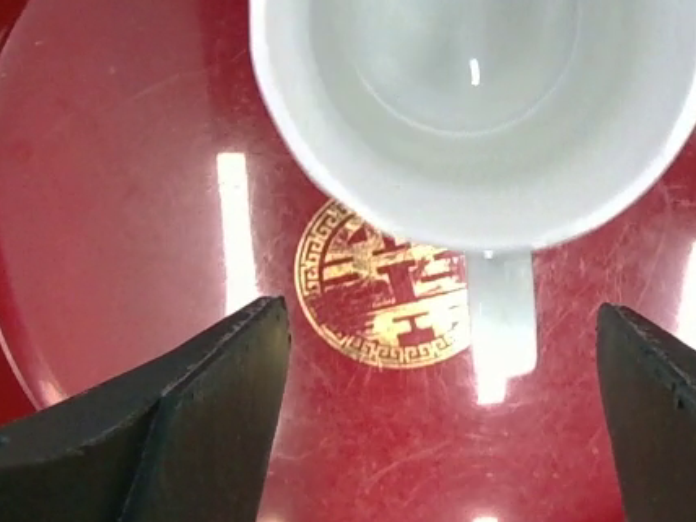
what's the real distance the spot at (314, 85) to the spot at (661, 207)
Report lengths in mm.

139

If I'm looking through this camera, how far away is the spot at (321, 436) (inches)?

10.5

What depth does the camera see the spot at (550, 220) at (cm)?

13.8

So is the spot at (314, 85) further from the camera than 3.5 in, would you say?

yes

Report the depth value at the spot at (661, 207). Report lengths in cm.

22.1

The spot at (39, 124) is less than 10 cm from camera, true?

no

